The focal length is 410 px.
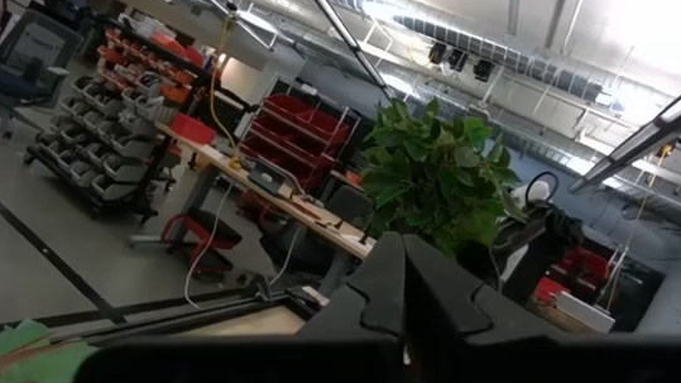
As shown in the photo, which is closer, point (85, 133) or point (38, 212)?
point (38, 212)

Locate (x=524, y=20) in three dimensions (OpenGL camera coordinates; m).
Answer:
(1.683, 1.554, -3.590)

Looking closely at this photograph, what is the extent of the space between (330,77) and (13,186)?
3.773 metres

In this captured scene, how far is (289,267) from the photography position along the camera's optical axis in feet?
9.587

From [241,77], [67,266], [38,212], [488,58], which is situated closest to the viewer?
[67,266]

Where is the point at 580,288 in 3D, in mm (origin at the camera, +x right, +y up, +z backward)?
(2068, -838, -3391)

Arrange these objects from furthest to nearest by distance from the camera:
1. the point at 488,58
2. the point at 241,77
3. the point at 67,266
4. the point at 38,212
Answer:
the point at 241,77 → the point at 488,58 → the point at 38,212 → the point at 67,266

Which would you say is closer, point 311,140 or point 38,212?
point 38,212

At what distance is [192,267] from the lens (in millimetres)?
2954

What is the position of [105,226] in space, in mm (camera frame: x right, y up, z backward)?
(-1666, -251, -3004)

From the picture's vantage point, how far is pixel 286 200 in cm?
264.7

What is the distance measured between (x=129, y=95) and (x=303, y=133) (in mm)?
2609

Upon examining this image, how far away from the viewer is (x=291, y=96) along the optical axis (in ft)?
18.764

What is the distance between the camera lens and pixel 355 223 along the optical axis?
3143 mm

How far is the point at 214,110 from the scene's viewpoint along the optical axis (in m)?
3.275

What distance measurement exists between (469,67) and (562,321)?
340.5 cm

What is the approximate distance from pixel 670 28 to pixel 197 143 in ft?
11.347

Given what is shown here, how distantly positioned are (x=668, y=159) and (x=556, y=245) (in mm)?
4016

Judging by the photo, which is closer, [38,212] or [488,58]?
[38,212]

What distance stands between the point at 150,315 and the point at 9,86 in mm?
2693

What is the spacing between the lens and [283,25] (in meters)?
5.454

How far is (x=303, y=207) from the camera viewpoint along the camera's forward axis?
2.653 metres

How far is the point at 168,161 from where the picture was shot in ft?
11.458
